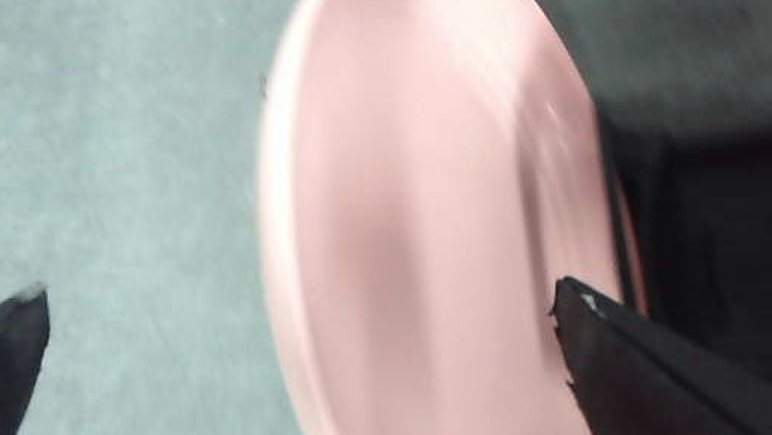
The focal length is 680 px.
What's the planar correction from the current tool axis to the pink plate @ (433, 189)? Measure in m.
right 0.044, then down 0.027

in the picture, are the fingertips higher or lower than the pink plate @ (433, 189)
lower

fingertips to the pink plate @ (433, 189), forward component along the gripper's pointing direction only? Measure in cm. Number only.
10.8

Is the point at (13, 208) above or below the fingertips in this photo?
above

